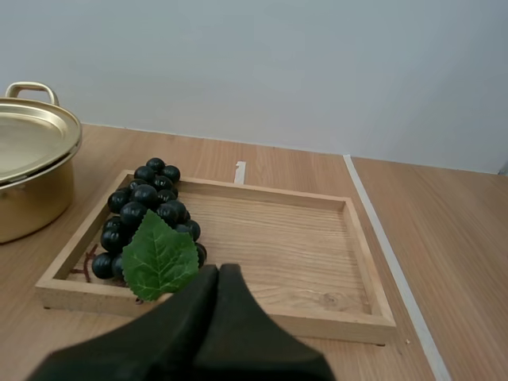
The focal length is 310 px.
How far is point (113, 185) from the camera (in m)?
0.320
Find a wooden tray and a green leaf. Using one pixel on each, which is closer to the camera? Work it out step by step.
Wooden tray: pixel (278, 238), depth: about 30.8 cm
Green leaf: pixel (161, 258), depth: about 21.9 cm
Compare the depths: 21.9 < 30.8
Closer: green leaf
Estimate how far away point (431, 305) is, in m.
0.273
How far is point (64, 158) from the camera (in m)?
0.269
